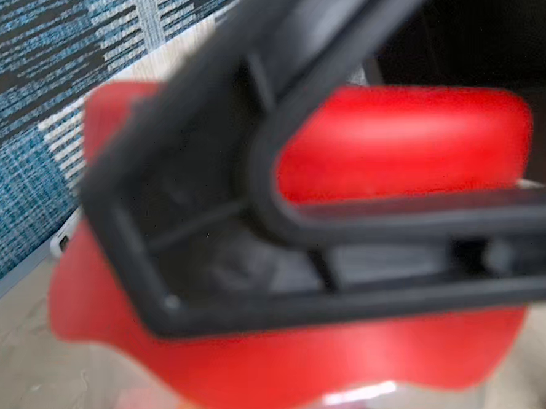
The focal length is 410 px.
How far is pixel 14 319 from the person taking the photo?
1.378ft

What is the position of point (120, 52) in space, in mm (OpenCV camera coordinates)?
(-189, -177, 527)

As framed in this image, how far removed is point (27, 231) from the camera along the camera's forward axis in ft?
1.634

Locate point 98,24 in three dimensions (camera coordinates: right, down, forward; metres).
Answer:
(-0.201, -0.195, 0.492)

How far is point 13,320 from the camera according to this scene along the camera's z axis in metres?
0.419

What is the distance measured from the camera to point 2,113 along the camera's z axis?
1.421ft

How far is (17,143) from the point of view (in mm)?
456

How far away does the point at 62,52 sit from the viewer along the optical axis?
46.5cm

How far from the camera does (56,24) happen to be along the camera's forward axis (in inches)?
17.78

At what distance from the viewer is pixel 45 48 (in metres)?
0.450

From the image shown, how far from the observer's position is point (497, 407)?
335mm

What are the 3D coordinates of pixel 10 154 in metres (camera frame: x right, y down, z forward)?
(-0.279, -0.049, 0.452)
